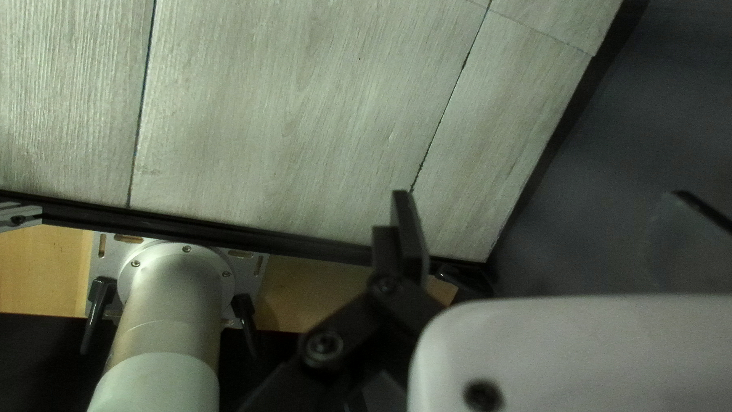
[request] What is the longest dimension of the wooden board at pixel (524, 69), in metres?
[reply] 0.294 m
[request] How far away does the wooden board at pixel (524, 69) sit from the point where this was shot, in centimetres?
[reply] 46.3 cm
